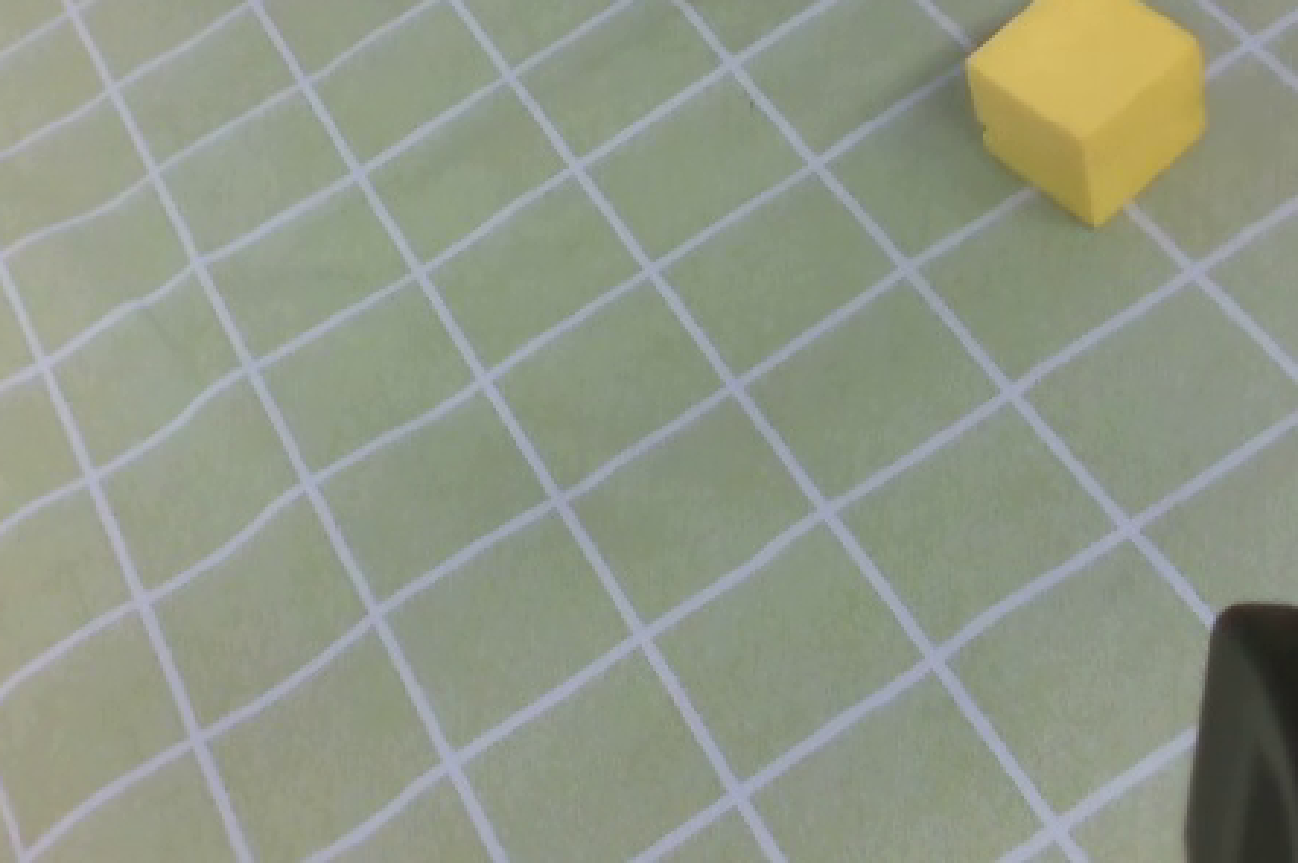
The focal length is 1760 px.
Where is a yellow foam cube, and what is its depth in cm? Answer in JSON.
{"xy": [1086, 86], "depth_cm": 38.1}
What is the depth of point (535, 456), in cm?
41.2
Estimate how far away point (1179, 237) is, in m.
0.40
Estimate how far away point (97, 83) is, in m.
0.52
